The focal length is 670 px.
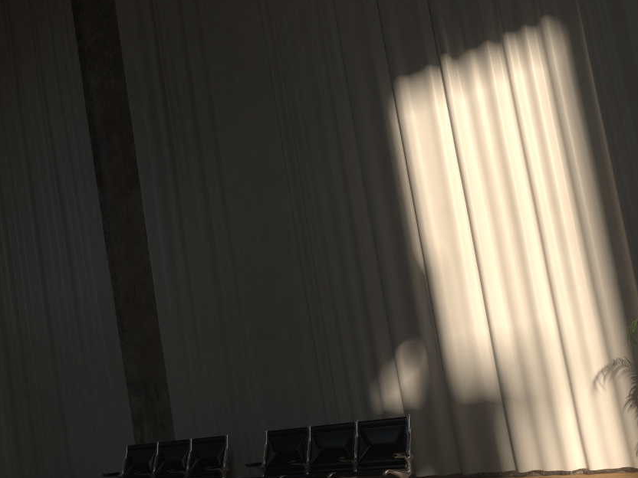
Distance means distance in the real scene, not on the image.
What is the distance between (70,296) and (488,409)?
687 centimetres

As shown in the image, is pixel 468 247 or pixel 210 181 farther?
pixel 210 181

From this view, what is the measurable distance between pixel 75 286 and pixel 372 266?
5295 millimetres

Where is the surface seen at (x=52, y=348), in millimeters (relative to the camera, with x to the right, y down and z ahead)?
(-4352, 1784, 10725)

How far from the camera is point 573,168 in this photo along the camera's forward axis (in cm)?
661

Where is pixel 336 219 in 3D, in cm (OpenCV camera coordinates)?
(20, -22, 802)

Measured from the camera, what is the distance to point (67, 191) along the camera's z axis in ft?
35.3

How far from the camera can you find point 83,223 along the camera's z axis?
10.6 m

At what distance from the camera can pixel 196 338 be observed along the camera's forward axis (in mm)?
9061

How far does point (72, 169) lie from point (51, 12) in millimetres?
2606

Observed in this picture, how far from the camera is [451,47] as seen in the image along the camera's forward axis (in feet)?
24.5

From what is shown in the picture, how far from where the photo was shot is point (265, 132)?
28.5 ft

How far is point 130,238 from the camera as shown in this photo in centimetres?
1016

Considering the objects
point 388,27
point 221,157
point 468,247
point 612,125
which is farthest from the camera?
point 221,157

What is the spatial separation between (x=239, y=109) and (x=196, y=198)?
134cm

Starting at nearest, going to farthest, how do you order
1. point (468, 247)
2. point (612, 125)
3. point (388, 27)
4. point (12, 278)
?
point (612, 125) → point (468, 247) → point (388, 27) → point (12, 278)

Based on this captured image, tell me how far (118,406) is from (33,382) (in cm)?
213

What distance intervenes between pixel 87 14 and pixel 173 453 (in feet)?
23.1

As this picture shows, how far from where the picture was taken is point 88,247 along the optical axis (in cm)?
1040

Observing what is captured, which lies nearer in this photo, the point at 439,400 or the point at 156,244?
the point at 439,400

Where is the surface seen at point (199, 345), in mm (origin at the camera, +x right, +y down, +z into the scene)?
(-1630, 1446, 9062)

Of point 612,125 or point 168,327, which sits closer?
point 612,125

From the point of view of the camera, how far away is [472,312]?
23.1ft
